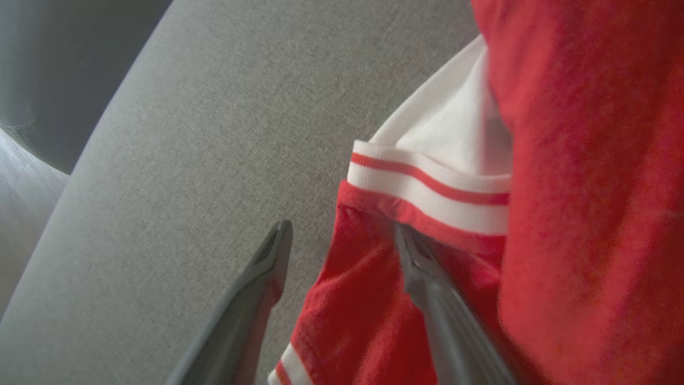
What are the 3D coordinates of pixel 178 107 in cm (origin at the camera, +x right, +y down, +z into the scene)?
(-8.0, -4.6, 12.4)

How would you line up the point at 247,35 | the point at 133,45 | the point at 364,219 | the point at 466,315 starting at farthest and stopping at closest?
the point at 133,45 → the point at 247,35 → the point at 364,219 → the point at 466,315

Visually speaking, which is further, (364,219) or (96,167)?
(96,167)

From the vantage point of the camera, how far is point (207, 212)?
0.115 meters

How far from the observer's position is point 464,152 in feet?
0.283

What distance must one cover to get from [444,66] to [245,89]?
3.28 inches

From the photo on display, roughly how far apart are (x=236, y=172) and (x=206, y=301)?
0.058 m

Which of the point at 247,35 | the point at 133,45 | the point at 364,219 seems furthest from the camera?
the point at 133,45

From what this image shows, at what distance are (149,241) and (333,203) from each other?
9.2 centimetres

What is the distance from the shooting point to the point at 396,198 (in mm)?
93

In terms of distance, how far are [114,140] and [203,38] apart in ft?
0.238

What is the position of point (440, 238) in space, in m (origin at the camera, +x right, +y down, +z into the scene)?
(0.032, 0.011, 0.086)

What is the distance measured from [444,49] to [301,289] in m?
0.107

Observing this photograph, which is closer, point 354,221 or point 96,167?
point 354,221

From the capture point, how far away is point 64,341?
13.3 centimetres

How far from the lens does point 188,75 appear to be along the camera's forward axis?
0.125 meters

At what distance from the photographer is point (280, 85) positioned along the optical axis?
0.111 metres

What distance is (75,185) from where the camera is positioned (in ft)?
0.467

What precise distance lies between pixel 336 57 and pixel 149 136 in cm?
10.0

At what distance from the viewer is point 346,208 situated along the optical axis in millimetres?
99

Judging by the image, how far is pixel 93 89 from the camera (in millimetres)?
258

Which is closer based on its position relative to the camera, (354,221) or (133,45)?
(354,221)

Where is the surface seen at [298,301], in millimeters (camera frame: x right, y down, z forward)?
(-18, 39, 104)
